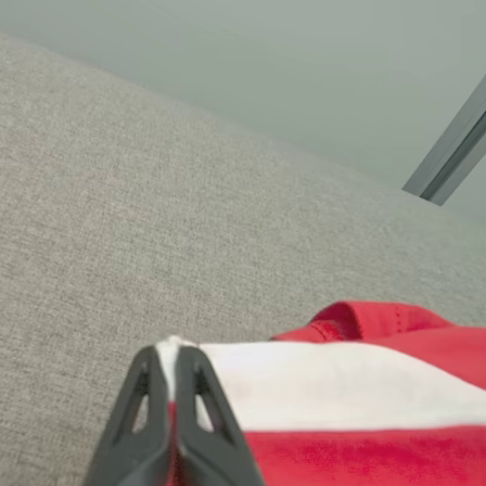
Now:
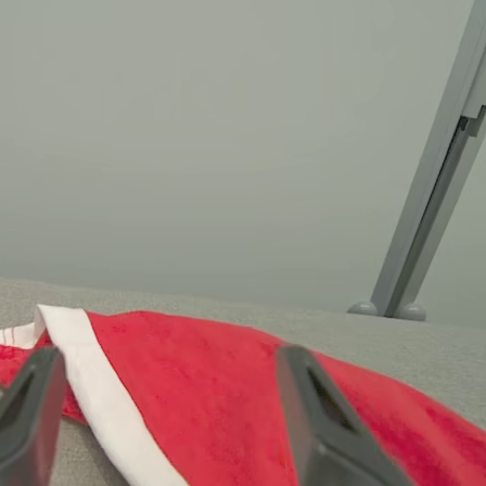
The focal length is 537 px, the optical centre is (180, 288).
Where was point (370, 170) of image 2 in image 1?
[440, 54]
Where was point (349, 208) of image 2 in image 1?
[403, 92]
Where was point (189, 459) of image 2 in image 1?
moved
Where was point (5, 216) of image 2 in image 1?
out of view
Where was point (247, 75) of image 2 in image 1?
out of view
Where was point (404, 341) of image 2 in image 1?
[449, 220]
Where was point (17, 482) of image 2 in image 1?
on the gripper
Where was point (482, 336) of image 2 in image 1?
out of view
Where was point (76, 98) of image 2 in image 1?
out of view
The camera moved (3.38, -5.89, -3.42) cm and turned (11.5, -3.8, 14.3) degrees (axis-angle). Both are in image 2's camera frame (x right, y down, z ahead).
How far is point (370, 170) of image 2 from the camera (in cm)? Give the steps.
Same point in image 1: (440, 54)
Lens distortion: too large to triangulate
Depth by eye ≈ 59.8 cm
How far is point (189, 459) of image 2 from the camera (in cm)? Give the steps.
Same point in image 1: it moved, so can't triangulate
Depth by eye ≈ 21.4 cm
